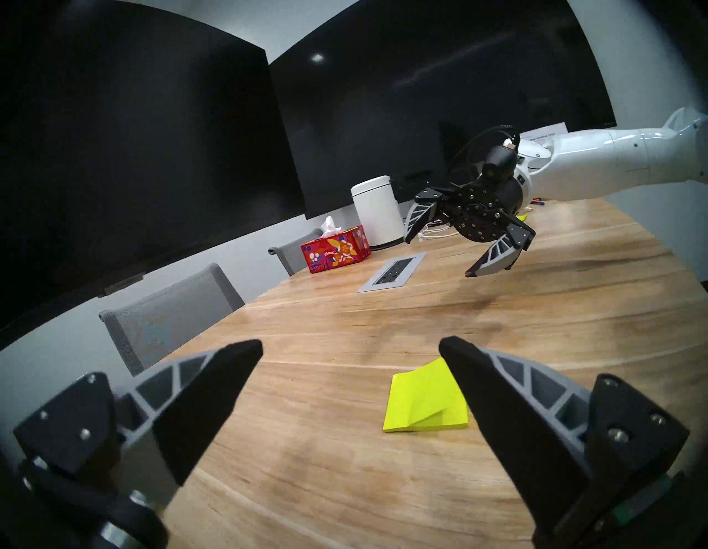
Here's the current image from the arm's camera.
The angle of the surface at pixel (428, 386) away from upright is 65 deg.
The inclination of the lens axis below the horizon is 14 deg.
